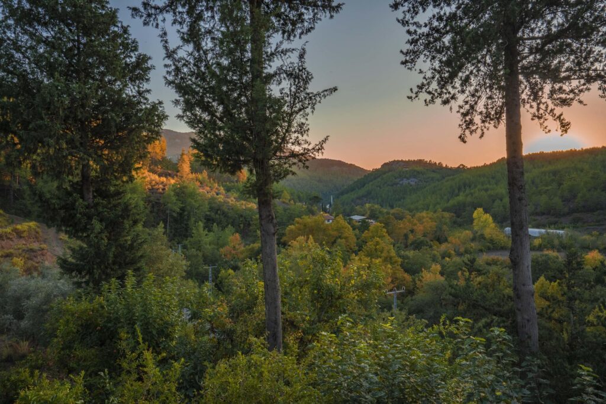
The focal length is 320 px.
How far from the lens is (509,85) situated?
6.96m

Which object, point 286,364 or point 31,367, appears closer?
point 286,364

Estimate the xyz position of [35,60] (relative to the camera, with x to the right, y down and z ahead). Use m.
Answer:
(-7.38, -3.90, 8.93)

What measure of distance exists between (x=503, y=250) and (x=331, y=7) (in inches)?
2140

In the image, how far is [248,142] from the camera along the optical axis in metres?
6.34

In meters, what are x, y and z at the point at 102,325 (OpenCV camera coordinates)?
(-4.04, 2.48, 6.51)

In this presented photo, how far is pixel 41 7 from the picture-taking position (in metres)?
9.09

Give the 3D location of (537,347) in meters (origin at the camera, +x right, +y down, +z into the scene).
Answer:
(4.79, 2.97, 6.62)

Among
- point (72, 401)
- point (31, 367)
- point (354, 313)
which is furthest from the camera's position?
point (354, 313)

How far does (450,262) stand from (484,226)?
42.6m

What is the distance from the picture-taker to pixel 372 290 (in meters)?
9.30

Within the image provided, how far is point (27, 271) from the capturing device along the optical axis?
22188 mm

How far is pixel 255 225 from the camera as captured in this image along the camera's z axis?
5784 centimetres

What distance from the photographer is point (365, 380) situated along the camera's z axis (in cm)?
354

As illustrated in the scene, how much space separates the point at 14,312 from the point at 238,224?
197 ft

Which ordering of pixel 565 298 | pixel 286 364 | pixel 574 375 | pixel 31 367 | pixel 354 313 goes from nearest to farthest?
pixel 286 364, pixel 574 375, pixel 31 367, pixel 354 313, pixel 565 298

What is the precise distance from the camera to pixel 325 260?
937cm

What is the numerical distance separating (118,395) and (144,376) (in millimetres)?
756

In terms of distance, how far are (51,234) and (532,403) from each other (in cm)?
4237

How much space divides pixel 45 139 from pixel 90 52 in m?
2.99

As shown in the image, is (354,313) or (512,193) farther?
(354,313)

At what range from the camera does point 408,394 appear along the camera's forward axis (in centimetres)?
336
